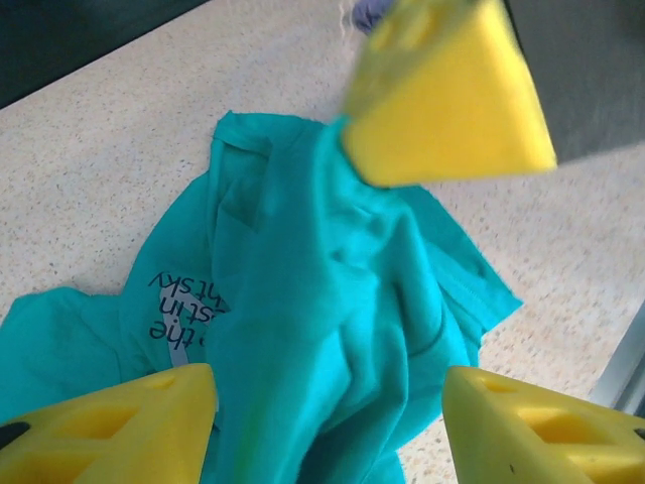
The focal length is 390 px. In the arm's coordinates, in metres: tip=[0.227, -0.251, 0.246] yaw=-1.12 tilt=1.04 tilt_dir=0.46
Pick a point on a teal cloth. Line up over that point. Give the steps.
Teal cloth: pixel (330, 294)
Spot straight below the gripper: (331, 457)
Error right in the image ≈ 0.001 m
Error up in the image ≈ 0.015 m
Image right, in the arm's axes = (cos(yaw), sin(yaw)) = (cos(-1.12), sin(-1.12)) = (0.436, -0.900)
Image up, in the arm's axes = (-sin(yaw), cos(yaw)) = (0.900, 0.436)
Move = error right · image right + error up · image up = 0.001 · (0.436, -0.900) + 0.015 · (0.900, 0.436) = (0.014, 0.006) m
New position = tip + move = (0.227, -0.251) + (0.014, 0.006) = (0.241, -0.245) m
Distance to move = √(0.014² + 0.006²) = 0.015 m
Lined up before the move (within 0.02 m)? 0.015 < 0.02, so yes
